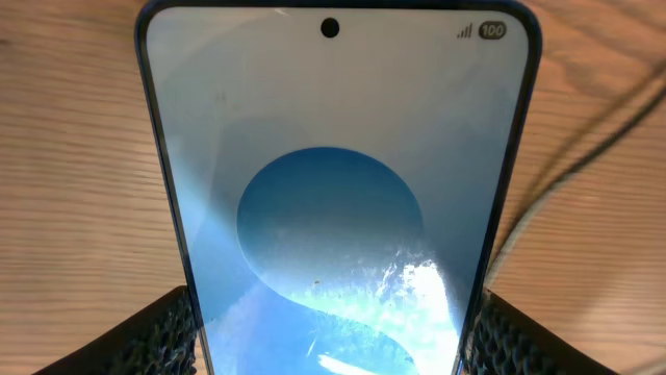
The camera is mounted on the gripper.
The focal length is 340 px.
Query: My hand camera: how far up or down to the phone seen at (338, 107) from my aim?
Result: 5.7 centimetres up
